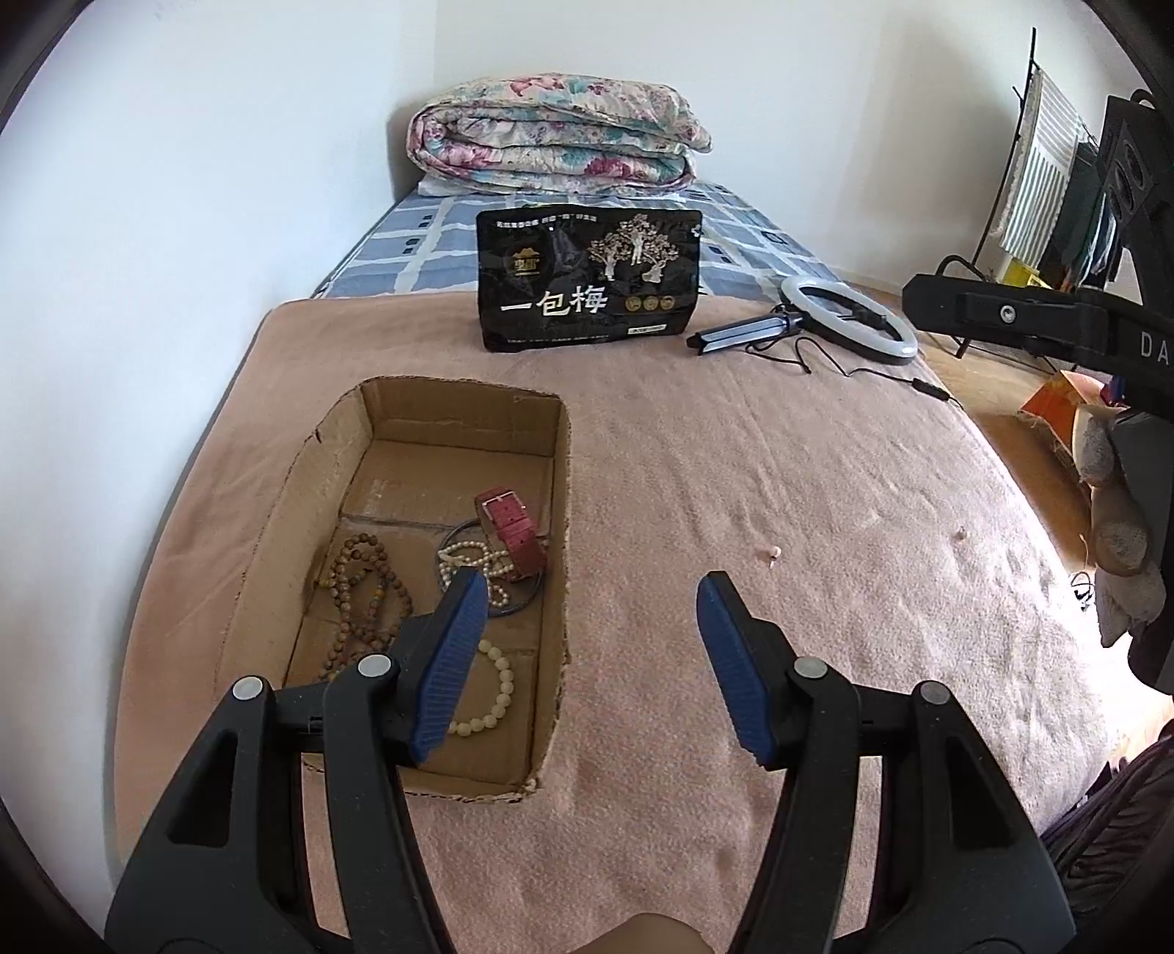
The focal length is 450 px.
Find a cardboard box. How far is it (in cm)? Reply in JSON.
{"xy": [397, 461], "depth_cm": 33.1}
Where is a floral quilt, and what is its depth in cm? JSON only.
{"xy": [552, 130], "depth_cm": 86.0}
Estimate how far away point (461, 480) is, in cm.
32.8
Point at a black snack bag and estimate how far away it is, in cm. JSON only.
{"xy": [560, 273], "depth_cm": 42.1}
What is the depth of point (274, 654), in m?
0.20
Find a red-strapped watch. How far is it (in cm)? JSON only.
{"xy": [499, 505], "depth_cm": 25.1}
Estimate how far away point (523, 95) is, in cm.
76.3
